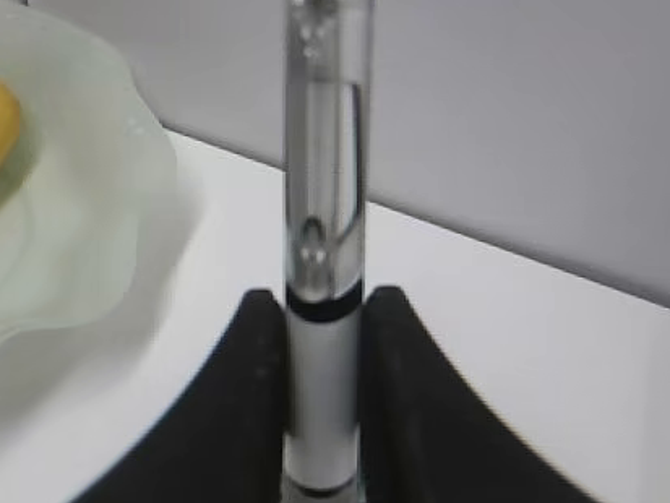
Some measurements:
**Question:** What's the length of the vector from the spot at <601, 304> to the pen at <328, 198> in centimetres?
**Answer:** 34.0 centimetres.

**Question:** What's the length of the vector from the spot at <90, 193> to the spot at <213, 393> in centimetres?
**Answer:** 30.7 centimetres.

**Question:** What's the length of the vector from the spot at <42, 365> to the spot at <584, 349> in centimetres?
**Answer:** 24.6 centimetres.

**Question:** What's the length of the vector from the spot at <122, 171> to the spot at <605, 419> in centimetres?
**Answer:** 24.8 centimetres.

